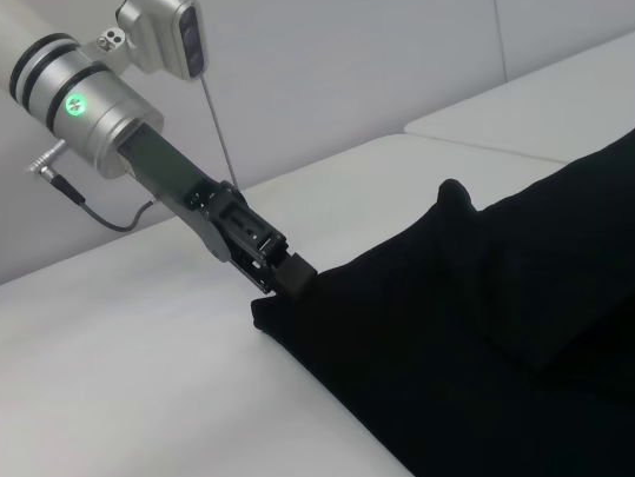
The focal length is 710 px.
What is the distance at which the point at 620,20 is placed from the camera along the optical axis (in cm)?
99.9

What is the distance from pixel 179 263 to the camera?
0.645 meters

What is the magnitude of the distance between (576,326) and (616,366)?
34 mm

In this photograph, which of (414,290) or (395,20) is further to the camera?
(395,20)

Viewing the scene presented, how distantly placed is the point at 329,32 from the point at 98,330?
44.0 cm

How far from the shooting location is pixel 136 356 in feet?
1.641

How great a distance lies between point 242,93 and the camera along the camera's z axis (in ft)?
2.580

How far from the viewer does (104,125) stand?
470mm

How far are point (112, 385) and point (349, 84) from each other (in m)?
0.495

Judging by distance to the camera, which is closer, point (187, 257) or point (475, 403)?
point (475, 403)

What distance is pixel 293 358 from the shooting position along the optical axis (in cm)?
44.3

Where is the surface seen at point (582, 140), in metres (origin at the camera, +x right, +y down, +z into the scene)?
(0.243, -0.090, 0.663)

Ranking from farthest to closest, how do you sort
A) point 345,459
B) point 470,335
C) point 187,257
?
point 187,257 > point 470,335 > point 345,459

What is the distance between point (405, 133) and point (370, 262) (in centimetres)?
35.5

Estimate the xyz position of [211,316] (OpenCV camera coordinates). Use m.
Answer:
(-0.079, 0.058, 0.529)

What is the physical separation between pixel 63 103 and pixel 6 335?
0.229 m

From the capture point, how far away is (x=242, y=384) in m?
0.430

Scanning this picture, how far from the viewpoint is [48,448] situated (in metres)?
0.424

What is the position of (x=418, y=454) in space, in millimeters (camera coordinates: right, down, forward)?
(46, 99, 331)

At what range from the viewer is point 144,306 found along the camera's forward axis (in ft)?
1.892

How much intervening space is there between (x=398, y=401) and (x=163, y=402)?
0.499ft

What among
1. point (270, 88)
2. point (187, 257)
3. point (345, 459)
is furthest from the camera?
point (270, 88)
